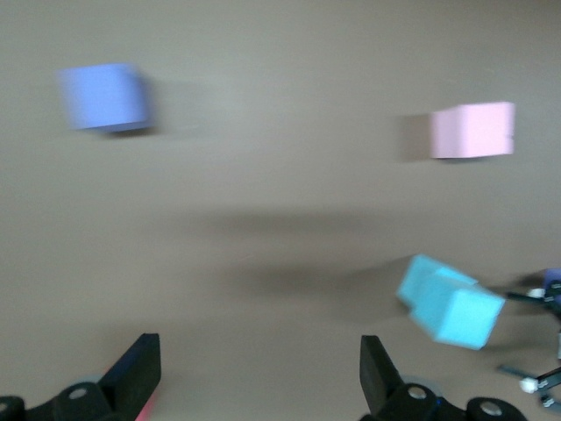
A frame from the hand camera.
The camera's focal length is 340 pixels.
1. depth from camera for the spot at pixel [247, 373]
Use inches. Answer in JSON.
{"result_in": 19.0}
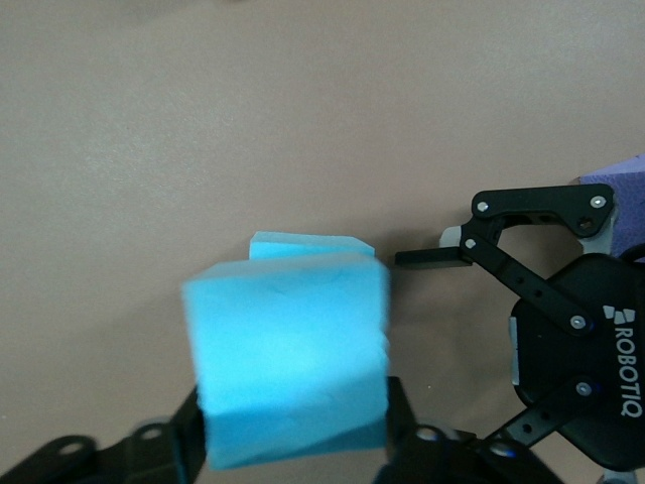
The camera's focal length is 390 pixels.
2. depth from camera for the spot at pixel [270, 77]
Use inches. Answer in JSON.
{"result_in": 8.8}
